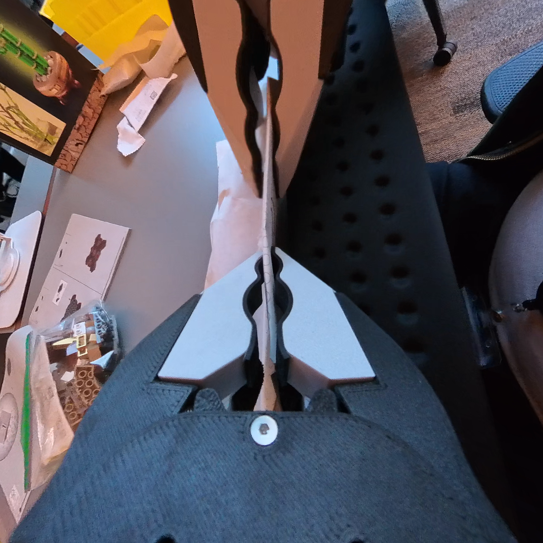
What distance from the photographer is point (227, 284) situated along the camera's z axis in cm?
10.2

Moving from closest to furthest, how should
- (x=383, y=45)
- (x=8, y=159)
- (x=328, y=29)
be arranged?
(x=328, y=29)
(x=383, y=45)
(x=8, y=159)

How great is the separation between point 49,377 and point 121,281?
117 mm

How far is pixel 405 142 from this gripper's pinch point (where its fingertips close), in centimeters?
11.7

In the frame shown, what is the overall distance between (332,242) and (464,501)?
0.442 ft

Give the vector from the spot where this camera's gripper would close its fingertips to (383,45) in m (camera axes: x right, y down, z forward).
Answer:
(0.088, -0.162, 0.025)

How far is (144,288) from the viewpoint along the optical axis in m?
0.269

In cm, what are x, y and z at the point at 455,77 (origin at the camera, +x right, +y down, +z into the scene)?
(67.7, -71.6, 83.9)

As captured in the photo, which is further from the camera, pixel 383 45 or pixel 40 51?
pixel 40 51

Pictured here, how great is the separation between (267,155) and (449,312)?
0.435 feet

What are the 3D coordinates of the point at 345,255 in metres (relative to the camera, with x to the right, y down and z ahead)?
(0.051, -0.011, 0.155)

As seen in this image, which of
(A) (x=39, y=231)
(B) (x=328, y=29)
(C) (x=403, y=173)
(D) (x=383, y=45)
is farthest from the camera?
(A) (x=39, y=231)

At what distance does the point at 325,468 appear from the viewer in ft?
0.146

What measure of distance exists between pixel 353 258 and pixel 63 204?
1.709ft

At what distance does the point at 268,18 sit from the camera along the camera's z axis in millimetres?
110

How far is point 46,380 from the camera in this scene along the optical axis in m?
0.226

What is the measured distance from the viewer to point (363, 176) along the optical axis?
0.162m

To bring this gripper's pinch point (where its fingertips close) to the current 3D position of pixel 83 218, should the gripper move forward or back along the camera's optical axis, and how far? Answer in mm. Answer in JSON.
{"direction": "forward", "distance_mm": 218}

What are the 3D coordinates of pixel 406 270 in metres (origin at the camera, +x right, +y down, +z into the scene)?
(0.081, -0.001, 0.137)

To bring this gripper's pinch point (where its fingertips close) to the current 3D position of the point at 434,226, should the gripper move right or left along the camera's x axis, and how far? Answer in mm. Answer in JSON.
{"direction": "right", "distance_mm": 99}

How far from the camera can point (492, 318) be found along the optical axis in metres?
0.192

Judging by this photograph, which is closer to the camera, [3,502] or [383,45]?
[383,45]

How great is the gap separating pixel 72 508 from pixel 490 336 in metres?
0.268

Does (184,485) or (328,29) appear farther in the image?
(328,29)

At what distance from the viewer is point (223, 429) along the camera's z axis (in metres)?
0.050

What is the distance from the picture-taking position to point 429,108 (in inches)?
33.68

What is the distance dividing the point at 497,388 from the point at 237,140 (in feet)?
0.915
